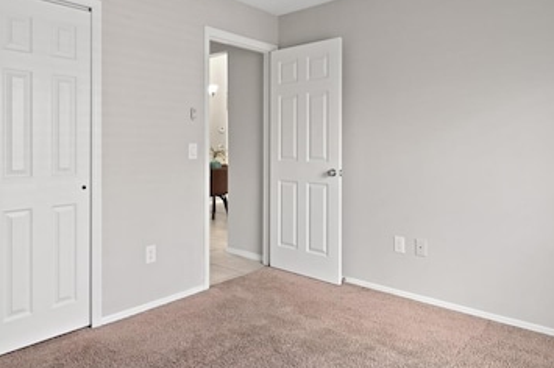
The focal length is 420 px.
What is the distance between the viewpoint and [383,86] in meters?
3.43

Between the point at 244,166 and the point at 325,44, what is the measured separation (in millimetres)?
1561

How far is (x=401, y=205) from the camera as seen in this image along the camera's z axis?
3409 mm

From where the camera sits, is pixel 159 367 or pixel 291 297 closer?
pixel 159 367

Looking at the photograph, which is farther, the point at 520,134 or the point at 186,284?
the point at 186,284

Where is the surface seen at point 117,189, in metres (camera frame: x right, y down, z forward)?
(-1.11, 0.02, 2.95)

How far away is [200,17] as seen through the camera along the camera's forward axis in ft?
11.0

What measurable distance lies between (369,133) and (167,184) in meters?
1.70

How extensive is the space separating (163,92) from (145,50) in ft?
1.08

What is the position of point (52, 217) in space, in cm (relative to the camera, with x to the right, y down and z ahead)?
(-140, 20, 266)

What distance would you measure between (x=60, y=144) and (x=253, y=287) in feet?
6.25

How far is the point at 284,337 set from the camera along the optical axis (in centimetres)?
277

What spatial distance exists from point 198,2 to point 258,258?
8.33ft

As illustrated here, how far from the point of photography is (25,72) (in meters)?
2.45

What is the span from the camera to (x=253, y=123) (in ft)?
14.3

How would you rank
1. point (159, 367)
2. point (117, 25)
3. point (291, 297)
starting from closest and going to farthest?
point (159, 367) < point (117, 25) < point (291, 297)

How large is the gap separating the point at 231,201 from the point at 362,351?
2455 mm

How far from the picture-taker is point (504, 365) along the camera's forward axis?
2.46 m

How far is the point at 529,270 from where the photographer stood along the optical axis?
2.85 m

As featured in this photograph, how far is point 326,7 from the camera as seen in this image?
12.2ft

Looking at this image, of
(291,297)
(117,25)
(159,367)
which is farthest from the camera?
(291,297)

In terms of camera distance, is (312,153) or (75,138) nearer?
(75,138)

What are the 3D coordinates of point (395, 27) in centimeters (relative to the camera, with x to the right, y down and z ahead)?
(95, -127, 331)
